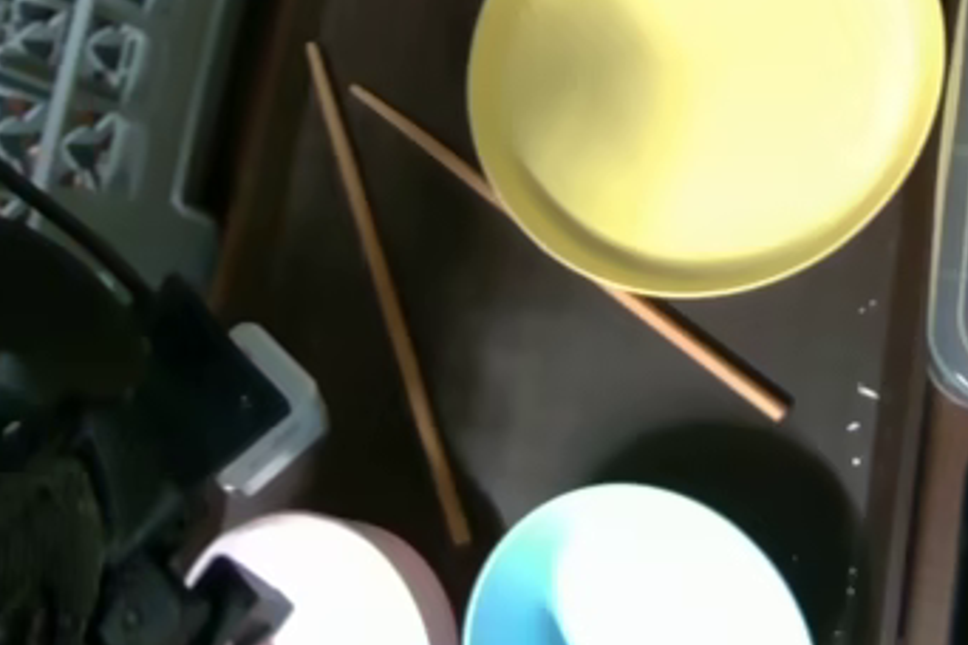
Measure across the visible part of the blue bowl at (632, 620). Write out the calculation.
Physical size ≈ 11.2 cm
Edge pixels: (471, 602), (796, 602)
Size in the image = 796 - 471 = 325 px
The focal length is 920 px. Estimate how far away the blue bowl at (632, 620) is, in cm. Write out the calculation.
Distance = focal length · physical size / size in the image = 920 · 11.2 / 325 = 31.7 cm
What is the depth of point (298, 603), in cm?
39.2
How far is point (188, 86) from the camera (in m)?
0.424
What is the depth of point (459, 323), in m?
0.392
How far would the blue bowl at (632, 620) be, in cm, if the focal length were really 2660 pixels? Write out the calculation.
Distance = focal length · physical size / size in the image = 2660 · 11.2 / 325 = 91.7 cm
